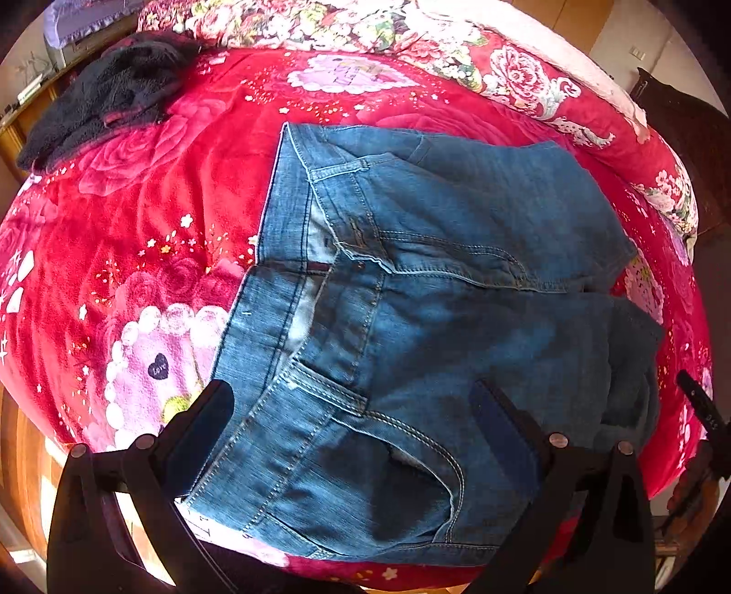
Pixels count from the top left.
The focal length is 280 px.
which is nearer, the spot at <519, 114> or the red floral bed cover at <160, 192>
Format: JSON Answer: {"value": "red floral bed cover at <160, 192>"}
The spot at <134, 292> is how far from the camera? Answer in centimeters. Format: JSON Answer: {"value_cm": 17.2}
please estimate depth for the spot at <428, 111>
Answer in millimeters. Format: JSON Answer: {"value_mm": 324}
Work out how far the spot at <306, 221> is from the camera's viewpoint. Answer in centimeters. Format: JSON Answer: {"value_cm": 21.4}
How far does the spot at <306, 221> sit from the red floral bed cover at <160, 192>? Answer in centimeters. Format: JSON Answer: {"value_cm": 15.9}
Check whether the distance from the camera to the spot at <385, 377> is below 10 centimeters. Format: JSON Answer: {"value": false}
